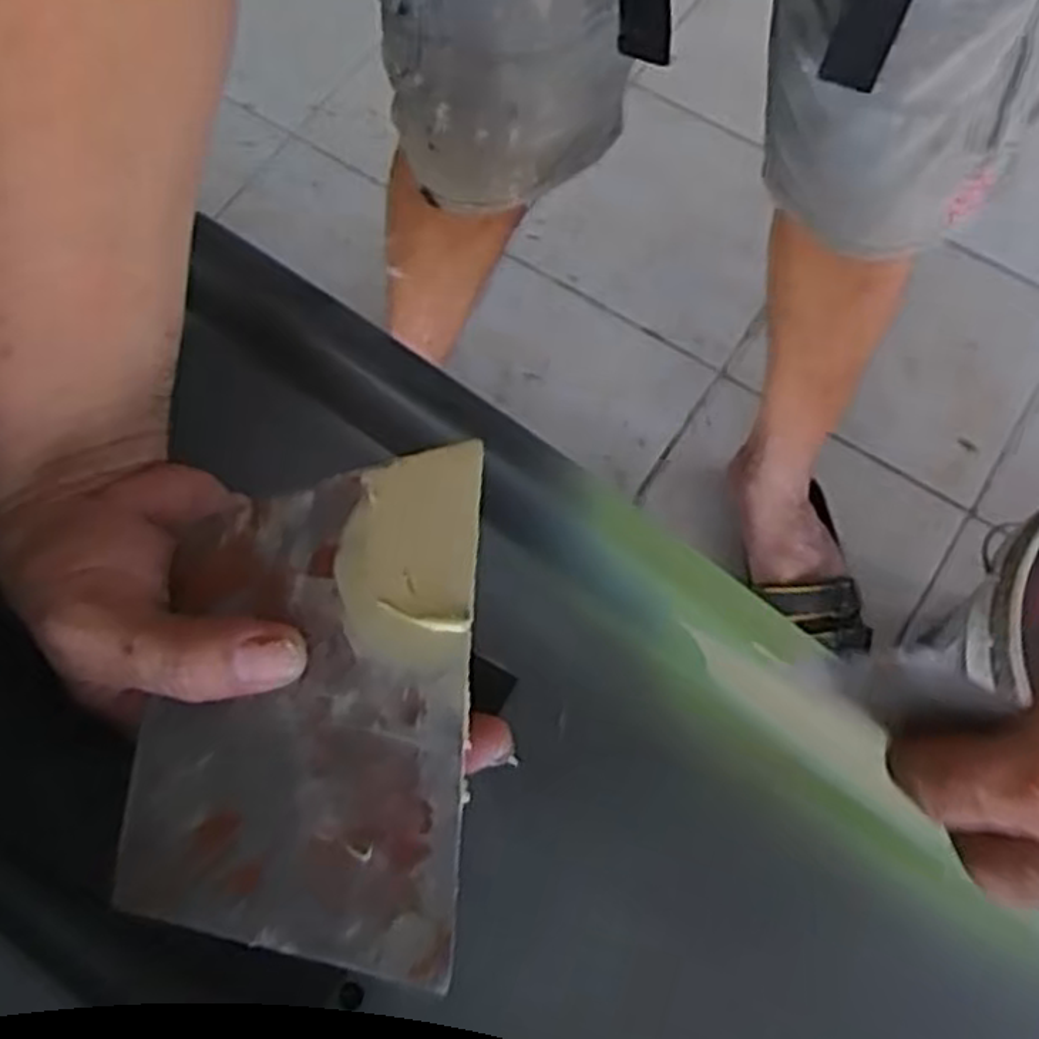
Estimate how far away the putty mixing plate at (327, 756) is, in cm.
28.3
